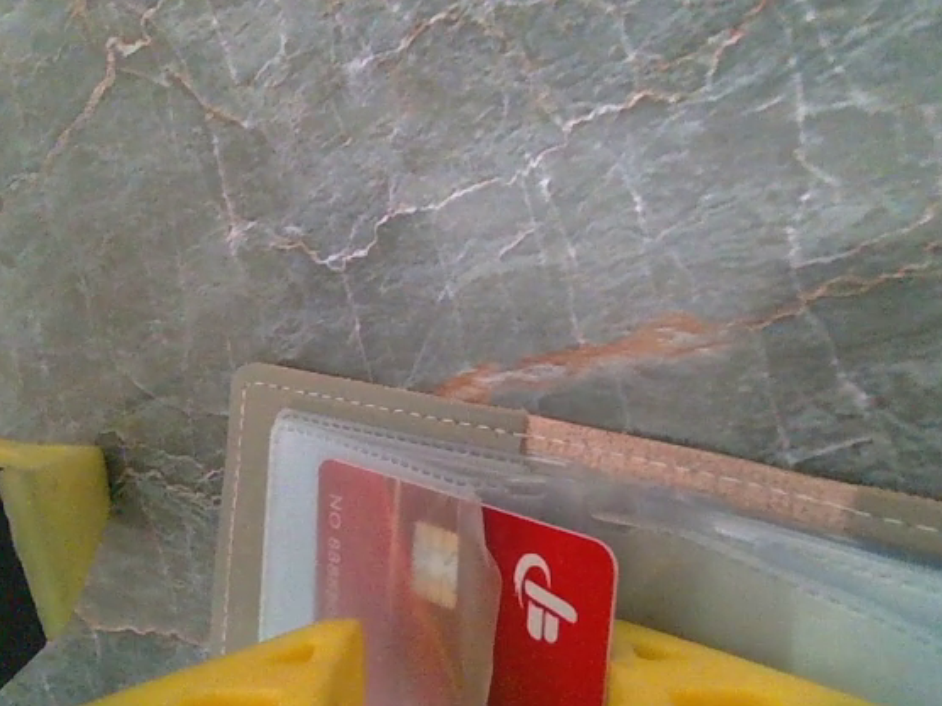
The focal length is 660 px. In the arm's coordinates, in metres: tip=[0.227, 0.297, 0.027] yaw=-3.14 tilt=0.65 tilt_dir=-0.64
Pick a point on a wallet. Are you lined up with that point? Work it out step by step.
Wallet: at (864, 591)
Where the gripper would land if lowered straight down: (473, 648)
Error right in the picture: about 0.047 m
Error up in the picture: about 0.013 m
Picture right, in the arm's axes = (cos(yaw), sin(yaw)) = (cos(-3.14), sin(-3.14)) = (-1.000, -0.002)
Picture up, in the arm's axes = (-sin(yaw), cos(yaw)) = (0.002, -1.000)
Move = error right * picture right + error up * picture up = 0.047 * (-1.000, -0.002) + 0.013 * (0.002, -1.000) = (-0.047, -0.013) m
New position = tip + move = (0.227, 0.297) + (-0.047, -0.013) = (0.180, 0.284) m
Length of the move = sqrt((-0.047)^2 + (-0.013)^2) = 0.049 m
Lined up (within 0.02 m)? 0.049 >= 0.02, so no
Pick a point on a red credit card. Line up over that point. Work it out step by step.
Red credit card: at (559, 574)
Where the gripper would land if lowered straight down: (473, 648)
Error right in the picture: about 0.015 m
Error up in the picture: about 0.015 m
Picture right, in the arm's axes = (cos(yaw), sin(yaw)) = (cos(-3.14), sin(-3.14)) = (-1.000, -0.002)
Picture up, in the arm's axes = (-sin(yaw), cos(yaw)) = (0.002, -1.000)
Move = error right * picture right + error up * picture up = 0.015 * (-1.000, -0.002) + 0.015 * (0.002, -1.000) = (-0.015, -0.015) m
New position = tip + move = (0.227, 0.297) + (-0.015, -0.015) = (0.212, 0.282) m
Length of the move = sqrt((-0.015)^2 + (-0.015)^2) = 0.021 m
Lined up before the move (within 0.02 m)? 0.021 >= 0.02, so no
